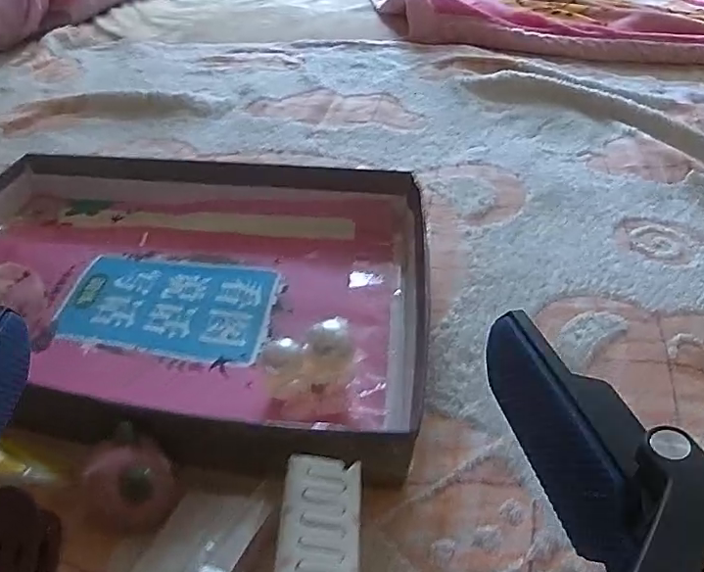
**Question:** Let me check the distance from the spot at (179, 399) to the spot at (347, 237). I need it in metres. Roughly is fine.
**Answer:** around 0.17 metres

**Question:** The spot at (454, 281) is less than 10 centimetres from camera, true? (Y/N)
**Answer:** N

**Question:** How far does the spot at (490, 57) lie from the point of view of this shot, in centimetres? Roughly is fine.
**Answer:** around 70 centimetres

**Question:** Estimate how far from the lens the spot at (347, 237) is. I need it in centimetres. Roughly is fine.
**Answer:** around 41 centimetres

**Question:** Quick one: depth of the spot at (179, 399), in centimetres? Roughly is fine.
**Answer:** around 28 centimetres

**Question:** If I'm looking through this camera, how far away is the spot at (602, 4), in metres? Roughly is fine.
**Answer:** around 0.94 metres

